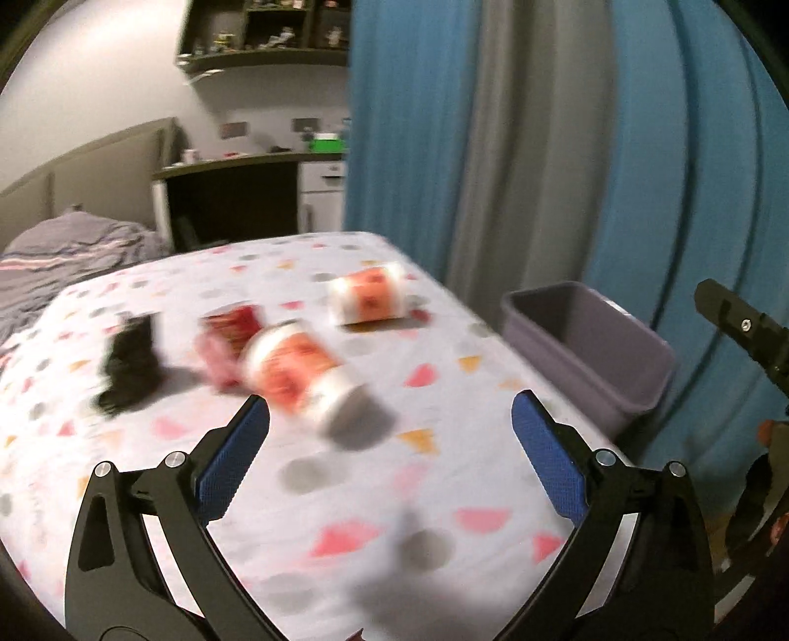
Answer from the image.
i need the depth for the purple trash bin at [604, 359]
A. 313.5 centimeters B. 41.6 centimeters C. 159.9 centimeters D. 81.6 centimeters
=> B.
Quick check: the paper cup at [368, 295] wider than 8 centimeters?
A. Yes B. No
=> B.
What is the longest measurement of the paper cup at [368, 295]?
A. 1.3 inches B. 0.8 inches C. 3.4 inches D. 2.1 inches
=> C.
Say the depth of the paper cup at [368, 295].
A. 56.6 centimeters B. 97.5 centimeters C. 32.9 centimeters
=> C.
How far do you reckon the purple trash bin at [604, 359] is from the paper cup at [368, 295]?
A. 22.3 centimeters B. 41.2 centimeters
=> B.
